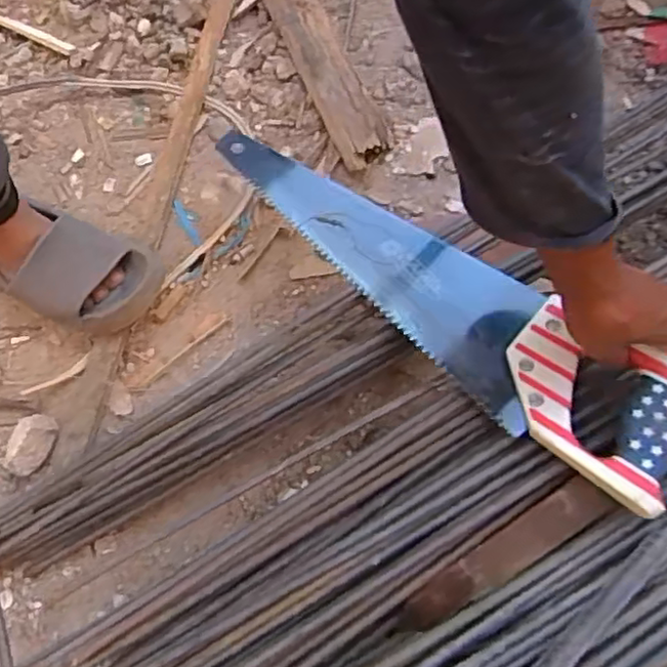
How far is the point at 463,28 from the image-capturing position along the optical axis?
0.33 metres

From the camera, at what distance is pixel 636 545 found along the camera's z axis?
0.55 m

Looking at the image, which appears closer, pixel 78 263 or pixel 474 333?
pixel 474 333

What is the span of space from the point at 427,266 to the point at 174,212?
1.119ft

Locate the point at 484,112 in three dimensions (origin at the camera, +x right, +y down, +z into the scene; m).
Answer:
(0.080, -0.127, 0.389)

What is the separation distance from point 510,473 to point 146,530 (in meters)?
0.35

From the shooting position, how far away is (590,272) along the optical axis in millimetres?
521

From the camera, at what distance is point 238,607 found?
53.6cm

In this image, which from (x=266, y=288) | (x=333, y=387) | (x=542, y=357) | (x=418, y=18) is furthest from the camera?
(x=266, y=288)

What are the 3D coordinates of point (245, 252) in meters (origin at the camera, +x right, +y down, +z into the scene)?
(-0.115, -0.102, 0.802)

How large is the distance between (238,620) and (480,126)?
39.9 cm

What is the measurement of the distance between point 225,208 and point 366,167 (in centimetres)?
18.5

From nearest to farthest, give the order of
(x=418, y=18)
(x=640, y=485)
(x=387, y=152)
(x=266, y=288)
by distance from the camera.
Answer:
(x=418, y=18), (x=640, y=485), (x=266, y=288), (x=387, y=152)

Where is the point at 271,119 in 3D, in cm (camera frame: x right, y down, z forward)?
(-9.3, -29.8, 89.4)

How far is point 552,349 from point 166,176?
511mm

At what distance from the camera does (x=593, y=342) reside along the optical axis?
53.2 centimetres

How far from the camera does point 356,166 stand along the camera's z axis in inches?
33.34

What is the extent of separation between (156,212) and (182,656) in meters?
0.51

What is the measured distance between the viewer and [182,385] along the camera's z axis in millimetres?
732

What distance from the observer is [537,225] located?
469mm

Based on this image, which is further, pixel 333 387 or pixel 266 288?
pixel 266 288

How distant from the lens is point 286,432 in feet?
2.34
